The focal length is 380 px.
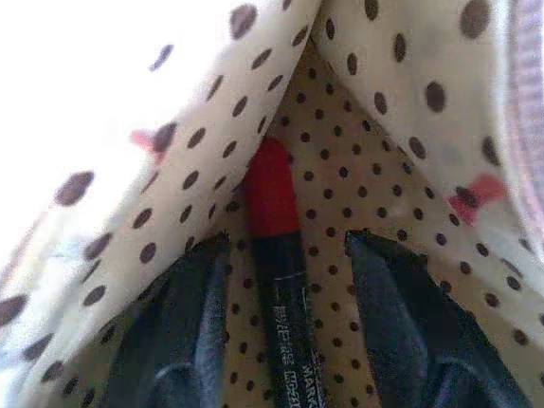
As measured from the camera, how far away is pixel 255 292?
12.8 cm

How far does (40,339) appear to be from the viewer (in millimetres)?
61

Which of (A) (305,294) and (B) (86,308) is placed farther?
(A) (305,294)

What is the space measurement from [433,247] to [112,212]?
90 mm

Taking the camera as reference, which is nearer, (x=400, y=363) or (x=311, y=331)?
(x=400, y=363)

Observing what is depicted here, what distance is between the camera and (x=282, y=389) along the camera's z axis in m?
0.12

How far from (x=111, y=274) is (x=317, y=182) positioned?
74mm

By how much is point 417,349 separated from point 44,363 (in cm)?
6.5

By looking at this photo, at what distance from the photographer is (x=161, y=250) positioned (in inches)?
3.17

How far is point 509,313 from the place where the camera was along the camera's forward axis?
0.10m

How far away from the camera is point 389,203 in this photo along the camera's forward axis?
11.7 cm

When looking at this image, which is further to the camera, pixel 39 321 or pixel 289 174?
pixel 289 174

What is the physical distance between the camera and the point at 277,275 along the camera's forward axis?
0.12 meters

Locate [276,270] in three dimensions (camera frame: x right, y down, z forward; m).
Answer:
(0.001, 0.021, 0.119)

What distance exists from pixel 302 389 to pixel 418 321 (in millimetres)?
66

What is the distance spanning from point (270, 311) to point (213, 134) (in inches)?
2.71

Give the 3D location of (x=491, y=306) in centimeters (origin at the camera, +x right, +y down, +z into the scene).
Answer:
(5.9, 2.7, 9.9)

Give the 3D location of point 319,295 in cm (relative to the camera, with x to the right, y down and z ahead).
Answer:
(1.7, 3.2, 12.9)

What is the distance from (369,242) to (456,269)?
3.8 cm

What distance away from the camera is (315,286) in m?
0.13

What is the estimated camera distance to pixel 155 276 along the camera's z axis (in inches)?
3.24
